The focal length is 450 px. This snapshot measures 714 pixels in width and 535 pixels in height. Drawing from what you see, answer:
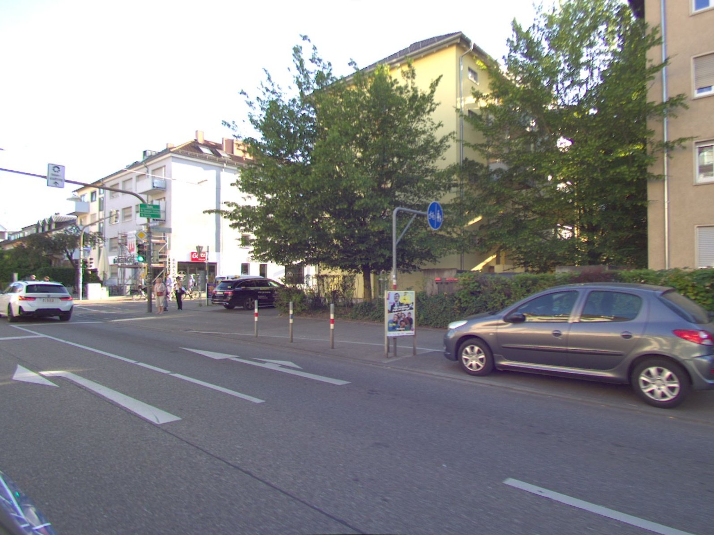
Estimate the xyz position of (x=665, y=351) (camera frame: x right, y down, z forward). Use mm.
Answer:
(3675, 973, 5305)

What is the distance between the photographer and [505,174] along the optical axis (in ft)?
64.1

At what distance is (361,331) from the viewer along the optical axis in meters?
12.1

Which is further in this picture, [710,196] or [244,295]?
[244,295]

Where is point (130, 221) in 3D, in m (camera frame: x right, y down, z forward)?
(-22.86, -4.52, 44.89)

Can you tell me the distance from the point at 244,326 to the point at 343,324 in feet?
10.0

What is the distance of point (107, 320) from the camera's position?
1681 cm

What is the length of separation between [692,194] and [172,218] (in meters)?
36.7

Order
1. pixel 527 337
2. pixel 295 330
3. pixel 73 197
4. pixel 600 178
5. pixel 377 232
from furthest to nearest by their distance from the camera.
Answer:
pixel 73 197, pixel 600 178, pixel 377 232, pixel 295 330, pixel 527 337

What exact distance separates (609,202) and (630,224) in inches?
48.0

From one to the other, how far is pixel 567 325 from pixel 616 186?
38.7 ft

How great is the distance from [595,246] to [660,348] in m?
12.0

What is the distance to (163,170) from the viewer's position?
133 ft

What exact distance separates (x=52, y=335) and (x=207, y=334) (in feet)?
13.4

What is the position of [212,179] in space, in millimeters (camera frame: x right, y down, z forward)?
(-13614, -8085, 41967)

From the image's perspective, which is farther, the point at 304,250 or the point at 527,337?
the point at 304,250

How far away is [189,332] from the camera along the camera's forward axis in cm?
1251

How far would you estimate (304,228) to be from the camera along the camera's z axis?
13660 millimetres

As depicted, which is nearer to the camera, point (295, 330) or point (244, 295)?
point (295, 330)

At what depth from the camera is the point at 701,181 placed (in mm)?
14281

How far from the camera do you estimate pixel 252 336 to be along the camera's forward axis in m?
11.2

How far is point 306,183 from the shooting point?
42.3ft

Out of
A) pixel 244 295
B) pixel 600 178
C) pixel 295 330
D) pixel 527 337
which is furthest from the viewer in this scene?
pixel 244 295
